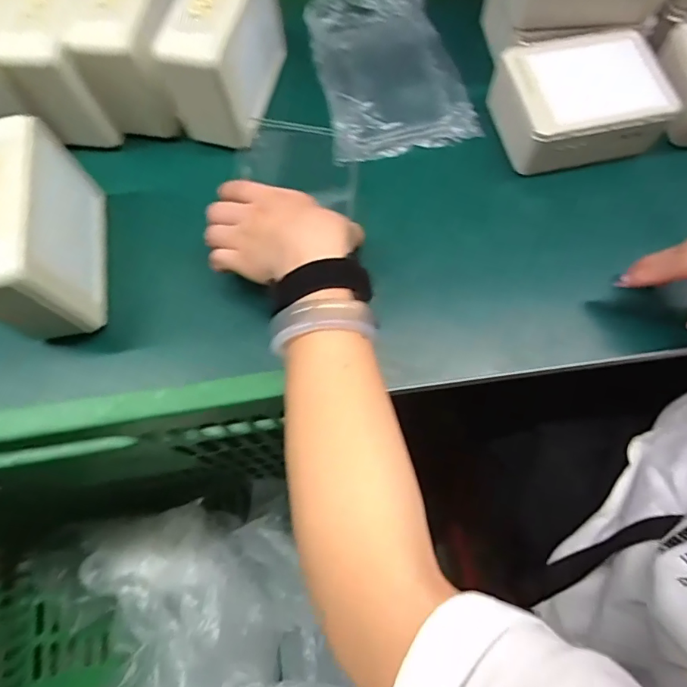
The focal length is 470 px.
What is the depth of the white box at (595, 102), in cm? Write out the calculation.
Edges: (491, 117), (670, 84)
Real size ≈ 17.1 cm
Size in pixels = √((670 − 491)² + (117 − 84)²) = 182 px
Depth = focal length × real size ÷ size in pixels = 470 × 17.1 ÷ 182 = 44.2 cm
